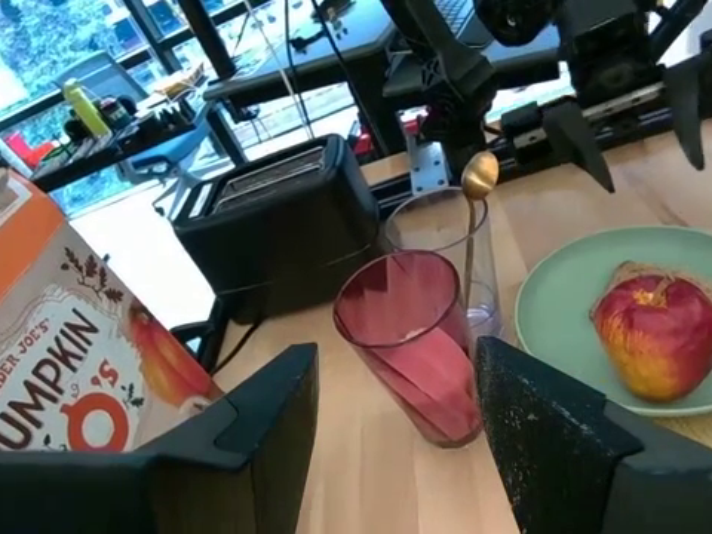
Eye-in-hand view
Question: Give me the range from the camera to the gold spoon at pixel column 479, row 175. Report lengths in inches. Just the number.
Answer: 15.3

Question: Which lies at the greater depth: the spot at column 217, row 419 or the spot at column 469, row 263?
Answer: spot at column 469, row 263

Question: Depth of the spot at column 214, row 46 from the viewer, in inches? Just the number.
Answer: 40.2

